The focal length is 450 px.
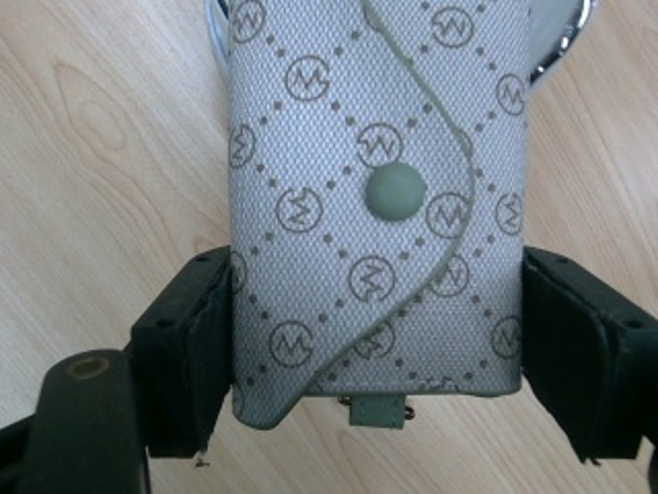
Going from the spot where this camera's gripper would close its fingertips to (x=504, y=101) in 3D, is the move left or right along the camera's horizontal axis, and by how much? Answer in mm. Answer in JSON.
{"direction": "right", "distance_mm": 21}

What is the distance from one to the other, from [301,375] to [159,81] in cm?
17.4

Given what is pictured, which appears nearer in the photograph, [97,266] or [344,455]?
[97,266]

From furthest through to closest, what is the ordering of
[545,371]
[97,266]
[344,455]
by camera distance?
[344,455] → [97,266] → [545,371]

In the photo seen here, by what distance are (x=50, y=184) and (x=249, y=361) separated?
16.3cm

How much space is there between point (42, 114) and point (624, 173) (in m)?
0.302

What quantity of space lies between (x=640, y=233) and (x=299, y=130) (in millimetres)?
257

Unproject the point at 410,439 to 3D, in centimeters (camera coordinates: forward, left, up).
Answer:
(22.8, -4.2, -9.9)

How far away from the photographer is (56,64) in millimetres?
198

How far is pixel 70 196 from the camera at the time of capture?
199 millimetres

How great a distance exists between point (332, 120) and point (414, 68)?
0.057 ft

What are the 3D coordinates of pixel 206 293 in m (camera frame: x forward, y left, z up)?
(0.078, 0.021, -0.008)

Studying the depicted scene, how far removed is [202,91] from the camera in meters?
0.209

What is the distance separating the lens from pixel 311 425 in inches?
8.59

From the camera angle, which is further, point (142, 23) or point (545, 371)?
point (142, 23)

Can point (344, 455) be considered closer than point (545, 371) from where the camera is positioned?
No

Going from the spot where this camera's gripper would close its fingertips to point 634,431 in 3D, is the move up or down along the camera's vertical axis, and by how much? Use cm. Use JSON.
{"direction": "down", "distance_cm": 2.2}

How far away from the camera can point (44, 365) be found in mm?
196

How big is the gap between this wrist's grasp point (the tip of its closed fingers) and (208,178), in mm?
125

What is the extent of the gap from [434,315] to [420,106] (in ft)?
0.126

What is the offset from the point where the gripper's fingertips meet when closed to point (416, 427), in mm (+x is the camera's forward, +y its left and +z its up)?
(116, -34, -86)

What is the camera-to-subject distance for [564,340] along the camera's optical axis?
75mm

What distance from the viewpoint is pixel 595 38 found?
0.251m

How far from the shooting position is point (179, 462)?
0.206m

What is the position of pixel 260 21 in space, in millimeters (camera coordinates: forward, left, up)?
(80, 12, 40)

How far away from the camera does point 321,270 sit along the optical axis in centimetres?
8.1

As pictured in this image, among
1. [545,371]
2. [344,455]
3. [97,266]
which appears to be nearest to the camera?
[545,371]
